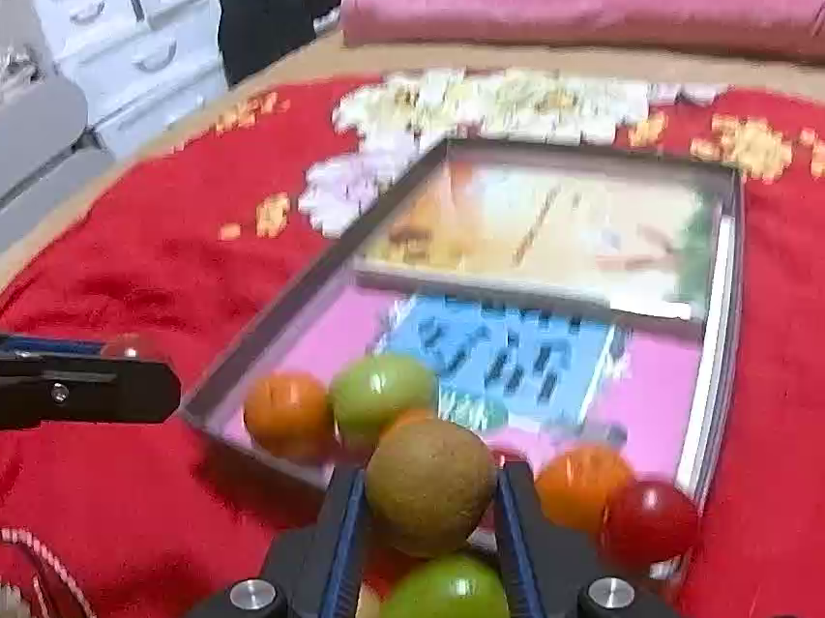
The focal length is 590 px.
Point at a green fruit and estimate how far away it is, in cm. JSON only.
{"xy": [373, 391], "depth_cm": 23.9}
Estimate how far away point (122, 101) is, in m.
1.260
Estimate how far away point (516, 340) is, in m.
0.298
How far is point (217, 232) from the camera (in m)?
0.424
